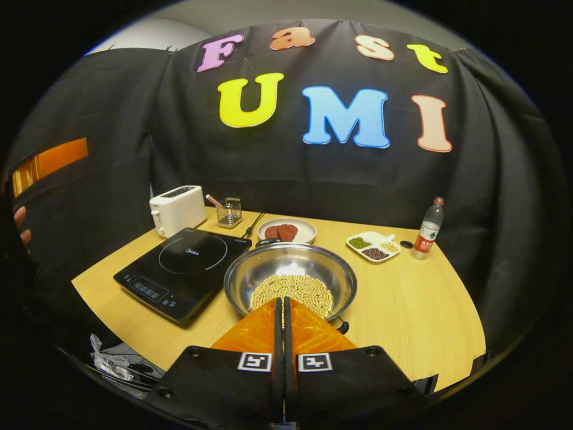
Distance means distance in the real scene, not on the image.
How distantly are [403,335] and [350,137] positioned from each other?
2.506 ft

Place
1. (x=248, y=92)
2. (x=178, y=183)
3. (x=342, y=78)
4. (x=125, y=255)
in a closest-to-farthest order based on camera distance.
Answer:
(x=125, y=255)
(x=342, y=78)
(x=248, y=92)
(x=178, y=183)

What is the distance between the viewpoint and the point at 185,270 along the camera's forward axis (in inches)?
15.27

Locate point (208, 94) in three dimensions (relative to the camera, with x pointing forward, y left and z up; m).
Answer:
(0.733, 0.396, 0.705)

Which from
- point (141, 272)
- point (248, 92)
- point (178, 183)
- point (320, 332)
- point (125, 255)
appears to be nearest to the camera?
point (320, 332)

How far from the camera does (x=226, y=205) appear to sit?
2.532 ft

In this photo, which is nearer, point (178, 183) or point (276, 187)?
point (276, 187)

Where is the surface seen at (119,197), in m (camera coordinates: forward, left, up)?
(0.960, 1.170, 0.146)

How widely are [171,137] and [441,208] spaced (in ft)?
4.300

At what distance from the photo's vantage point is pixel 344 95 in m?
0.622

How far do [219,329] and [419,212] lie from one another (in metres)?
0.868

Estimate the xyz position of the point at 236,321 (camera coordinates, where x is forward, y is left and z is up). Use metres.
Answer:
(0.312, 0.098, -0.235)

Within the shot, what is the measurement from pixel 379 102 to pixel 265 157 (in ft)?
1.891

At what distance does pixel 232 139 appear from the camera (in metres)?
0.815

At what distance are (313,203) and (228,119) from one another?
1.955 feet

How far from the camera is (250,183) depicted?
879 millimetres

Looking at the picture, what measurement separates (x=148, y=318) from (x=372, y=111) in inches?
40.66

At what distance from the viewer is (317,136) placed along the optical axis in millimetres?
725

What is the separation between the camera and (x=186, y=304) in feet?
0.950

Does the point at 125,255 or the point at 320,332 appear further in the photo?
the point at 125,255

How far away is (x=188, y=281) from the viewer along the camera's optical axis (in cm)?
35.3

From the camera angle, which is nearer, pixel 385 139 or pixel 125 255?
pixel 125 255

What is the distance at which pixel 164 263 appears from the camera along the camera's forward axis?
0.399 metres
